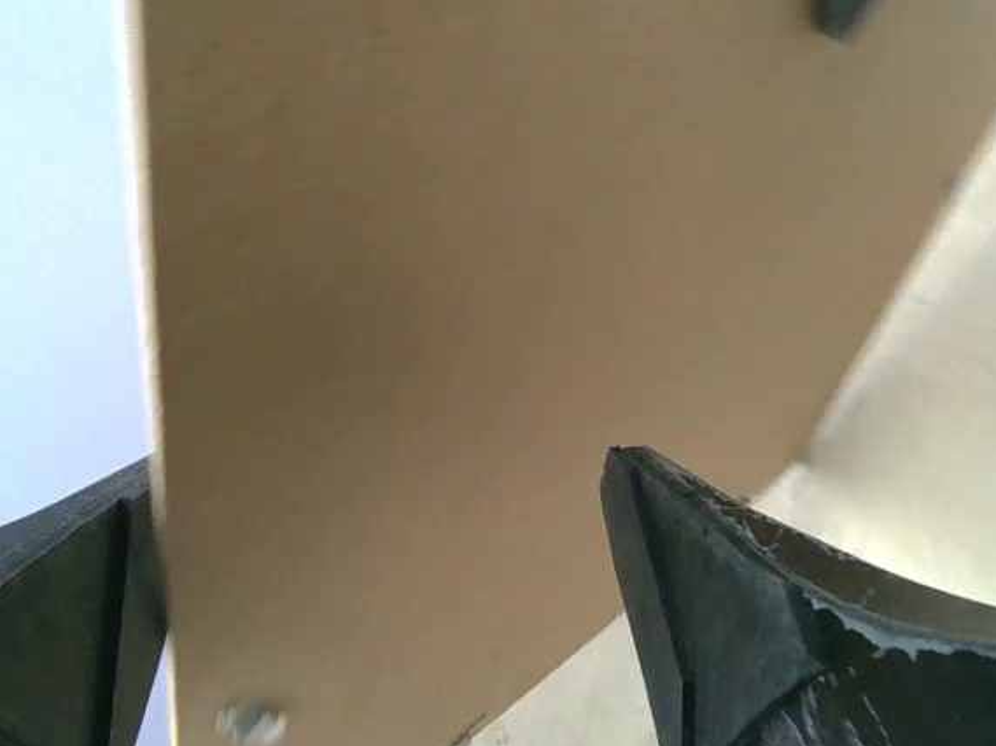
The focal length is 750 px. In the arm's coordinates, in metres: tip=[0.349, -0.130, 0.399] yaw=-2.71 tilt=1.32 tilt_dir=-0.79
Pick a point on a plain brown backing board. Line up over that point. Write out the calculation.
Plain brown backing board: pixel (543, 193)
Spot straight below the gripper: (403, 467)
Gap right in the picture ≈ 0.032 m
Gap up in the picture ≈ 0.049 m
Picture right, in the arm's axes = (cos(yaw), sin(yaw)) = (cos(-2.71), sin(-2.71)) = (-0.908, -0.418)
Picture up, in the arm's axes = (-sin(yaw), cos(yaw)) = (0.418, -0.908)
Move = gap right · picture right + gap up · picture up = 0.032 · (-0.908, -0.418) + 0.049 · (0.418, -0.908) = (-0.009, -0.058) m
New position = tip + move = (0.349, -0.130) + (-0.009, -0.058) = (0.340, -0.188) m
Length of the move = √((-0.009)² + (-0.058)²) = 0.059 m
Lined up before the move (within 0.02 m)? 0.059 ≥ 0.02, so no
